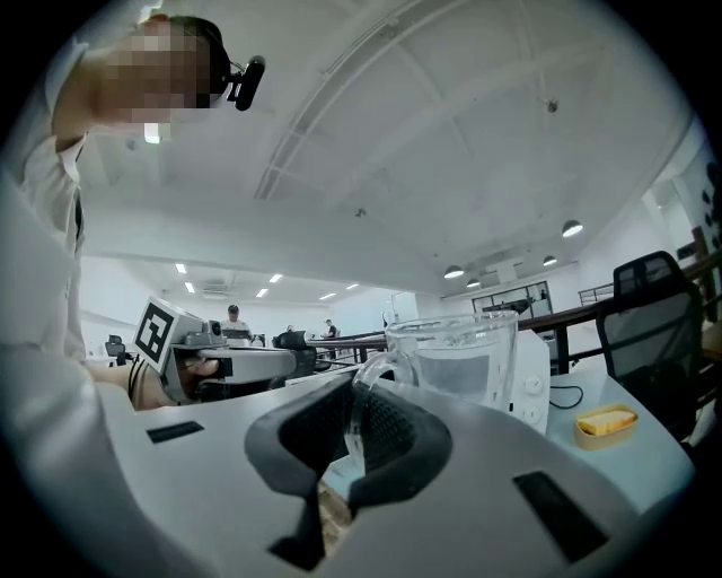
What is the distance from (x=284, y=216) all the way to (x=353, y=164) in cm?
144.9

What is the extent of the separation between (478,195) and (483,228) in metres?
1.295

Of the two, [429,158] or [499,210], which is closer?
[429,158]

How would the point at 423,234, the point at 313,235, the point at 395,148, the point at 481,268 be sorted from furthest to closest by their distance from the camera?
the point at 481,268 → the point at 423,234 → the point at 313,235 → the point at 395,148

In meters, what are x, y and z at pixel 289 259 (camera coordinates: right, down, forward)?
(-1.218, -0.504, 2.777)

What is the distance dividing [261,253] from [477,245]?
18.894ft

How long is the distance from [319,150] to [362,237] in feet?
6.403

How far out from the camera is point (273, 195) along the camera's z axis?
8.265 feet

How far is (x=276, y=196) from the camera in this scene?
257.2cm

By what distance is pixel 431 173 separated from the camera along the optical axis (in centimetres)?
257.9

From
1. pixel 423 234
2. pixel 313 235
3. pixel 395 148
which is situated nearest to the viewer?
pixel 395 148

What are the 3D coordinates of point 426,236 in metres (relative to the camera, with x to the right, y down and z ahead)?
(1.766, -1.379, 4.249)

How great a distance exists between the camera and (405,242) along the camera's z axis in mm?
4459

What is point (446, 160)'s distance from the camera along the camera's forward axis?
2.319 metres

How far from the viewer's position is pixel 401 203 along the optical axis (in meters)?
3.255

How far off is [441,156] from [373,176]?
3.942ft

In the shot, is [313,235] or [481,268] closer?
[313,235]

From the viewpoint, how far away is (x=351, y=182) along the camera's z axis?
2.697m

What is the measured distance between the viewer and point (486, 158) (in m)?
2.144

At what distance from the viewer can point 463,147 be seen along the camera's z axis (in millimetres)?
2035

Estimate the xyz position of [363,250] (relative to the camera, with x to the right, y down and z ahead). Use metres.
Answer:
(0.074, -0.843, 3.682)

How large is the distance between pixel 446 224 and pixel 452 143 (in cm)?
204.5

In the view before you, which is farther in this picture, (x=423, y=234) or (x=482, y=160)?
(x=423, y=234)
